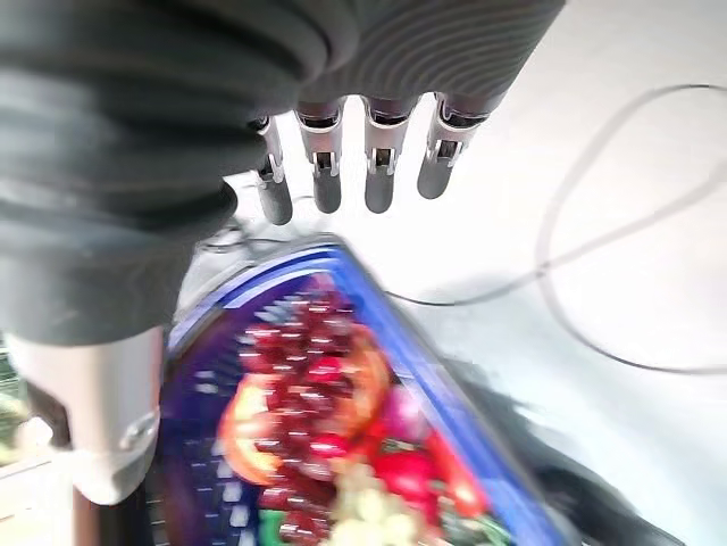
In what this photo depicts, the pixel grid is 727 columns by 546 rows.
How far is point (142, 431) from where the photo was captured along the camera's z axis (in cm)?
6.7

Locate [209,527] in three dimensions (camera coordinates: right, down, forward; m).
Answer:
(-0.147, 0.256, 0.391)

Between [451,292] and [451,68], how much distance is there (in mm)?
662

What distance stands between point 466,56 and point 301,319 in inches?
13.84

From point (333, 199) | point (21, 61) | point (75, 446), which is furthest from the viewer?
point (333, 199)

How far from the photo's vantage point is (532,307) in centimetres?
64.2

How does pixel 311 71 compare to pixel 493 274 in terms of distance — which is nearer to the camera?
pixel 311 71

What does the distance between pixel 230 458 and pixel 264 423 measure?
0.080 metres

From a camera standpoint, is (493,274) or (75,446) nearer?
(75,446)

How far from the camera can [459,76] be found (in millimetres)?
83

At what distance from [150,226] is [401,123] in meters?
0.106

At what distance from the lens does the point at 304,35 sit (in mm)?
54

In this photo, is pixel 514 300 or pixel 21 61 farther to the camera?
pixel 514 300

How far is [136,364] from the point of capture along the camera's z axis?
2.25 inches

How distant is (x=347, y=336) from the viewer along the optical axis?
398 millimetres

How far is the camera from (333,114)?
11.4 centimetres

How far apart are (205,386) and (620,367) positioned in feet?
1.957

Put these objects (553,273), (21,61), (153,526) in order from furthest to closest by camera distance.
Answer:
(553,273)
(153,526)
(21,61)

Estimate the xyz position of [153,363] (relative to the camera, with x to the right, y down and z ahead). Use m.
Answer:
(-0.033, 0.012, 0.061)

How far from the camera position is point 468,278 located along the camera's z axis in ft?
2.350

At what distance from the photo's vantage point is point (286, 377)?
1.273 ft

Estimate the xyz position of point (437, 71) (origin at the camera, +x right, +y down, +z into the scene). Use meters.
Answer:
(0.021, -0.049, 0.080)

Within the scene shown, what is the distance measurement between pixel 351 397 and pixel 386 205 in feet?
0.858
